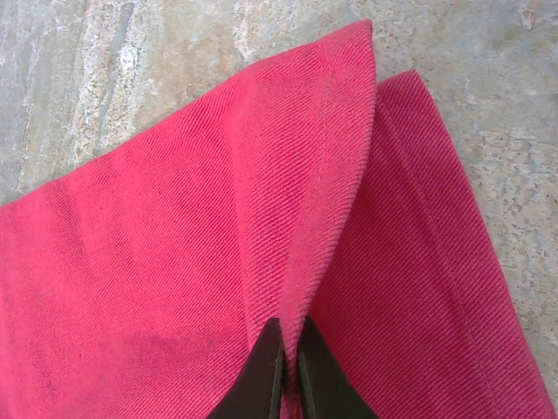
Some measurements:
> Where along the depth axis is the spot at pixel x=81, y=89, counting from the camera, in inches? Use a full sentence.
From where the picture was taken, the spot at pixel x=81, y=89 is about 8 inches away.
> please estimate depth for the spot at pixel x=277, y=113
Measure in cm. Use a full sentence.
The camera is separated from the spot at pixel x=277, y=113 by 14 centimetres.
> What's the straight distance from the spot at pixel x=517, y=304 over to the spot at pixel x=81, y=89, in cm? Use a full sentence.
Measured in 3D, the distance from the spot at pixel x=517, y=304 to the spot at pixel x=81, y=89 is 24 centimetres.
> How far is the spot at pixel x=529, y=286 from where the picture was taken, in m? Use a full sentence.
The z-distance from the camera to the spot at pixel x=529, y=286 is 0.12 metres.
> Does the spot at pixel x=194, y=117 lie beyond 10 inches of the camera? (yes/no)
No
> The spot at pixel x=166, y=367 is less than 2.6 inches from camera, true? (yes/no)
No
